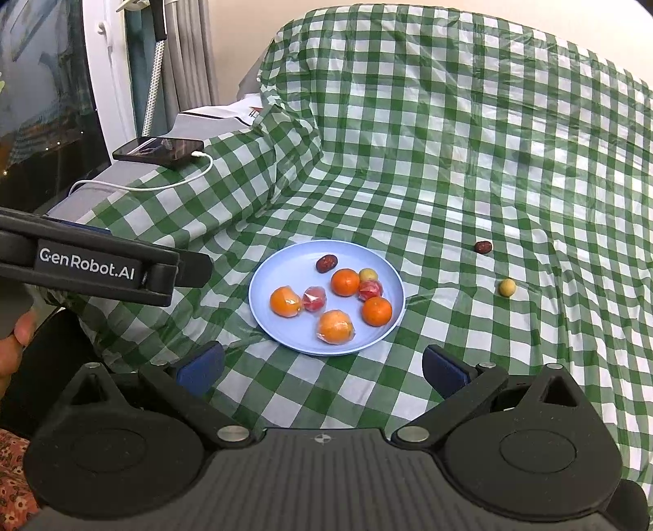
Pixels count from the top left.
From the lens, the spot at (583, 329) is about thirty-three centimetres away.
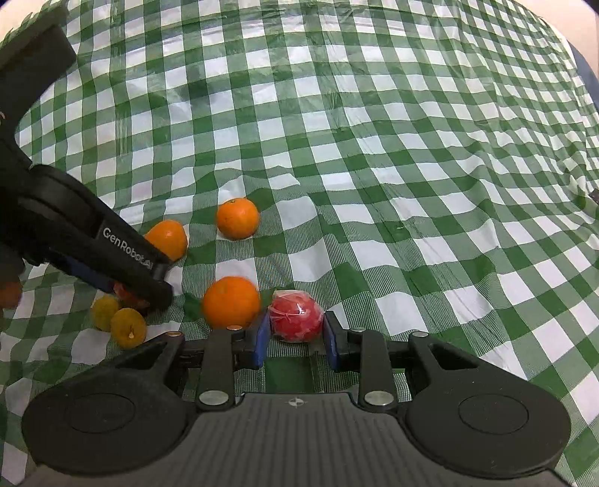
From the lens, the spot at (465, 353) is about seven centimetres away.
